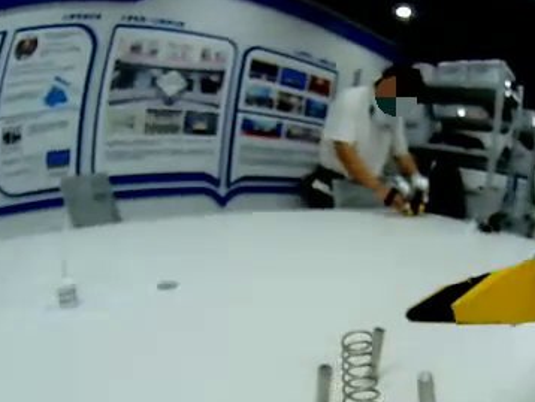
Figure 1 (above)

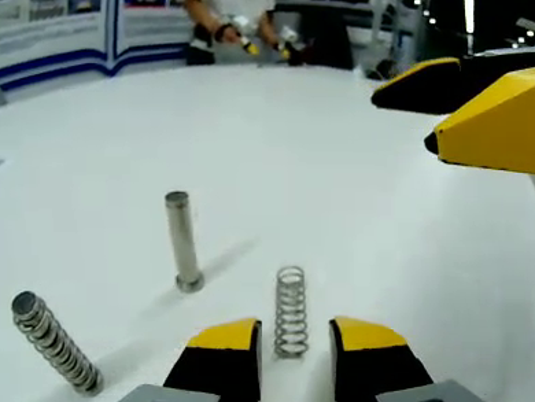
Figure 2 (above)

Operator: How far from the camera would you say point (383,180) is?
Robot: About 1 ft.
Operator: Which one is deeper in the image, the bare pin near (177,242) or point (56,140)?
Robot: Point (56,140).
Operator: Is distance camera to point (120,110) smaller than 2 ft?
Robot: Yes.
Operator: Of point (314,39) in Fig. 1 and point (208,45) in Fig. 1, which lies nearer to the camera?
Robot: Point (208,45) in Fig. 1.
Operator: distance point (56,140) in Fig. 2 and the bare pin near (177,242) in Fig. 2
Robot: About 1 ft.
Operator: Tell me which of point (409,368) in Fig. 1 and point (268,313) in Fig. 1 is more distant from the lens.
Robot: Point (268,313) in Fig. 1.
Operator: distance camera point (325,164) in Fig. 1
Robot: About 5 ft.
